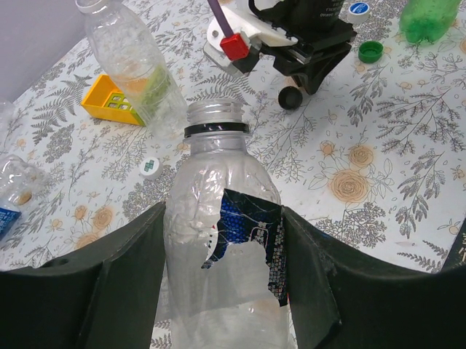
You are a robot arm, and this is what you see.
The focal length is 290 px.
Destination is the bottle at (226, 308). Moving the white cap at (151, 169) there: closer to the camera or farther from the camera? closer
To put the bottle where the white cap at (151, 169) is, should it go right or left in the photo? left
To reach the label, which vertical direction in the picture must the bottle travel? up
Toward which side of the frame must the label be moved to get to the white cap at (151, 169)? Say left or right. left
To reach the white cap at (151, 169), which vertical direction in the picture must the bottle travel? up
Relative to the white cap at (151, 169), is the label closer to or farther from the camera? closer
